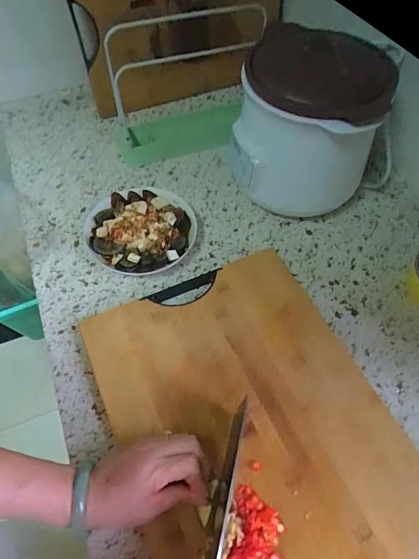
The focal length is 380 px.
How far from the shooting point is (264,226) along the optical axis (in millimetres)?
617

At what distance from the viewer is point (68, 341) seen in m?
0.509

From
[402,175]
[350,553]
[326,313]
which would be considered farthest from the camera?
[402,175]

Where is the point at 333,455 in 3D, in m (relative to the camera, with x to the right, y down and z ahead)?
(0.133, 0.188, 0.405)

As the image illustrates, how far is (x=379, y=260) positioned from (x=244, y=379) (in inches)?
11.55

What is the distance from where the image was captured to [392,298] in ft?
1.784

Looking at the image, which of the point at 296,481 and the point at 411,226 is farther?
the point at 411,226

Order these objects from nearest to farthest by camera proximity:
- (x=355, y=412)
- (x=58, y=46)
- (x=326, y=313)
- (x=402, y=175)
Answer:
(x=355, y=412), (x=326, y=313), (x=402, y=175), (x=58, y=46)

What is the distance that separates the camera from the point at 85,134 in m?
0.751

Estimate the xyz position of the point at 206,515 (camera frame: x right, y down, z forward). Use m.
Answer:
(-0.003, 0.232, 0.371)

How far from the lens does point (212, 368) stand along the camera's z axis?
1.510 ft

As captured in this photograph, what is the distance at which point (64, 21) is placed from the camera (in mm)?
673

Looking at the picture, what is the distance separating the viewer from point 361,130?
0.464 meters

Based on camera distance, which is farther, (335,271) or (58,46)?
(58,46)

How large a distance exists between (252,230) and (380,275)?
20.5 centimetres

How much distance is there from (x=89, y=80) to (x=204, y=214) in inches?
14.64

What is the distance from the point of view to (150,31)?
568 millimetres

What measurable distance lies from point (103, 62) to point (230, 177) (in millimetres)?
292

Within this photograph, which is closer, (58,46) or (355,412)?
(355,412)

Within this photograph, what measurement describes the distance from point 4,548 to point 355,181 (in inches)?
25.21

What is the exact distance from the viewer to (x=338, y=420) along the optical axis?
422 mm

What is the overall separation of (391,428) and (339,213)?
348mm

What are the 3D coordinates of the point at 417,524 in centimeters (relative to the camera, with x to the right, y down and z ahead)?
(20.0, 23.5, 36.3)
